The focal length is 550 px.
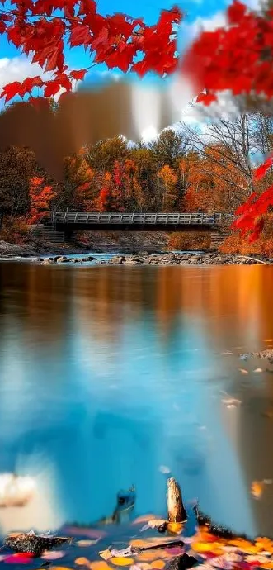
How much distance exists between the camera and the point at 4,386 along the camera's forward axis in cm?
521

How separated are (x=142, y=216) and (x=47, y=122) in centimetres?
1728

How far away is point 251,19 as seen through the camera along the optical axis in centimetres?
213

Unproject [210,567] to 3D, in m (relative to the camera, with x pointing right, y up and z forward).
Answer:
(0.32, -1.21, 2.42)

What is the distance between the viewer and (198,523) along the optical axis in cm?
281

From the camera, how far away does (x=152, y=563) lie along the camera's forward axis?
243cm

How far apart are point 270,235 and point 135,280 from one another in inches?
443

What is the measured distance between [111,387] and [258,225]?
205 cm

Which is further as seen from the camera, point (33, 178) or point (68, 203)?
point (68, 203)

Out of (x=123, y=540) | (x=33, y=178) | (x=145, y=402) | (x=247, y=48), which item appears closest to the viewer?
(x=247, y=48)

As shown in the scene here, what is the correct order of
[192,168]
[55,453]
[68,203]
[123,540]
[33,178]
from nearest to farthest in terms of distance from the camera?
[123,540], [55,453], [192,168], [33,178], [68,203]

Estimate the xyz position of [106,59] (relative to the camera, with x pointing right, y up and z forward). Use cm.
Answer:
(-23, 175, 421)

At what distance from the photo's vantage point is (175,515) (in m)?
2.85

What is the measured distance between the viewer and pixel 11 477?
3278 mm

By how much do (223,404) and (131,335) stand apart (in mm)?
3370

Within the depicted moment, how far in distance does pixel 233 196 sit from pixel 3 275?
17161 mm

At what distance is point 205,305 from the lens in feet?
36.4

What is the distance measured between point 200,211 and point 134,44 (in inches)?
2118

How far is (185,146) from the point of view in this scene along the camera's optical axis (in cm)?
2673

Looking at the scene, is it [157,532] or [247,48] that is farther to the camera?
[157,532]

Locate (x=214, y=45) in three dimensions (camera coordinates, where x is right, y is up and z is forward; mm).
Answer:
(301, 931, 2102)

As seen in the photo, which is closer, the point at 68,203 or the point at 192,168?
the point at 192,168

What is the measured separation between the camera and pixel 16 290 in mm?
13890
